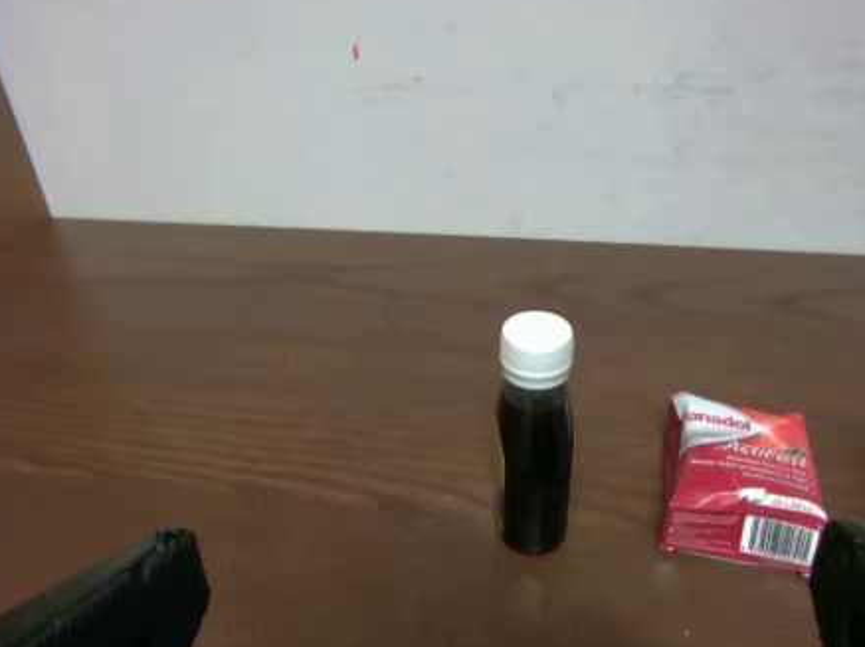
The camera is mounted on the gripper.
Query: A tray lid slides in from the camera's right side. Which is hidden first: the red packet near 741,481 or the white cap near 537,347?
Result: The red packet.
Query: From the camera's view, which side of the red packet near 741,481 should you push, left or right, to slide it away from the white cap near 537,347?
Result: Left.
